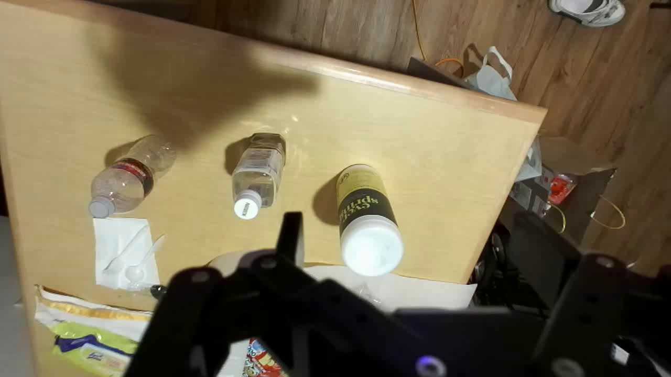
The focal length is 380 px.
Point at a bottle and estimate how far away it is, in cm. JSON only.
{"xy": [124, 182], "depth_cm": 52.6}
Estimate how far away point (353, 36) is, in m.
1.33
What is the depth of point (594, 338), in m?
0.08
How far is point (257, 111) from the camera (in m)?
0.65
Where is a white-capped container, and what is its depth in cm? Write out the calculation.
Location: (371, 242)
Edges: (340, 225), (393, 214)
Apparent span = √((393 - 340)² + (225 - 214)²) = 54 px
Real span ≈ 7.9 cm
Distance from the camera = focal length · real span / apparent span = 380 · 7.9 / 54 = 55.6 cm
